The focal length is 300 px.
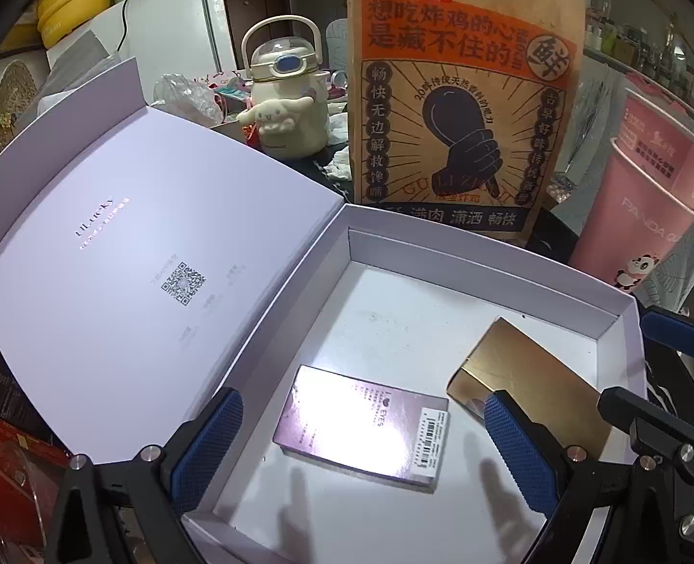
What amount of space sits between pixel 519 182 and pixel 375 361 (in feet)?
0.540

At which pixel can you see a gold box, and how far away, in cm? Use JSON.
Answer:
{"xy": [532, 379], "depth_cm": 12.6}

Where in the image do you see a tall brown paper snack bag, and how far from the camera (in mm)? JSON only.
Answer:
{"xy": [464, 103], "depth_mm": 148}

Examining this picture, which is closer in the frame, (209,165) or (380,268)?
(209,165)

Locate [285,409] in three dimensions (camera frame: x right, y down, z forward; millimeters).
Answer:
(-35, 70, 151)

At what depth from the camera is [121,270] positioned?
0.422 ft

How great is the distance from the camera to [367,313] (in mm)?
205

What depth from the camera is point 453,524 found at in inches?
4.46

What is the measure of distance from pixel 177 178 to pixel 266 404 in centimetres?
15.6

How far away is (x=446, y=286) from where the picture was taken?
8.32 inches

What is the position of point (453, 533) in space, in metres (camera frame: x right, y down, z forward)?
(0.057, 0.135, 0.110)

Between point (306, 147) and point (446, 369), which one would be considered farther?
point (306, 147)

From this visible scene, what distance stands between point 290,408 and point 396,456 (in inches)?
2.48

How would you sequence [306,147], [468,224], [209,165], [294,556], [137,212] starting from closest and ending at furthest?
[294,556] < [137,212] < [209,165] < [468,224] < [306,147]

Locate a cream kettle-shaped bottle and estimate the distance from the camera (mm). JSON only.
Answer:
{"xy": [285, 108], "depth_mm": 284}

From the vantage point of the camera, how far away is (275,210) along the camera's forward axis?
176 mm

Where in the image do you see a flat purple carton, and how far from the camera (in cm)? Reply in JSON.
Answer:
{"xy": [362, 432], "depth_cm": 14.0}

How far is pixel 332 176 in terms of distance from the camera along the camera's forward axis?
324 millimetres

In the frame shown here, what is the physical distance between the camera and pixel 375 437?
0.454 ft

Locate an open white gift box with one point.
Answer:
(619, 311)

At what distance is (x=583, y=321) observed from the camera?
0.166m

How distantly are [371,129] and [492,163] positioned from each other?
85 mm
